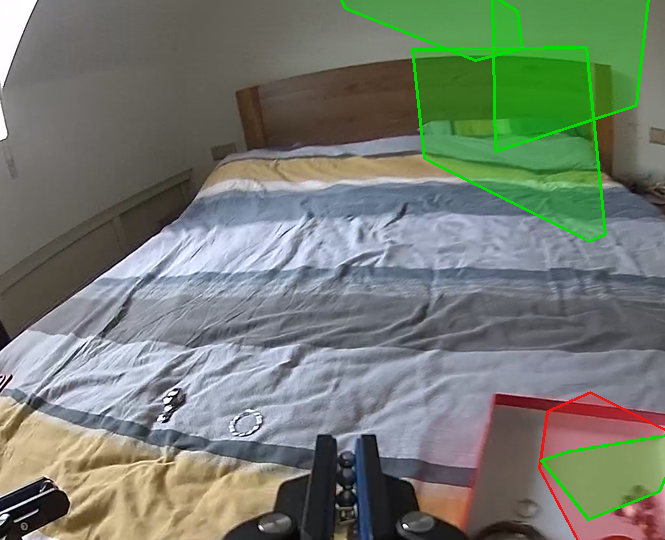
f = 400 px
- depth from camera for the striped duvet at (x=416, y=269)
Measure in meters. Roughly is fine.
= 0.7
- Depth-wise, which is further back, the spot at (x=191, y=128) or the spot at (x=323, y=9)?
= spot at (x=191, y=128)
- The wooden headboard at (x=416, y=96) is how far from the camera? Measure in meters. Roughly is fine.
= 1.7
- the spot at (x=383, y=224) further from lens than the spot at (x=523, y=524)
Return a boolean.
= true
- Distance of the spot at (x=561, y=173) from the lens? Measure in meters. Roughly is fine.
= 1.3
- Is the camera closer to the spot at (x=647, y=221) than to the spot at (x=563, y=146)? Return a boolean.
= true
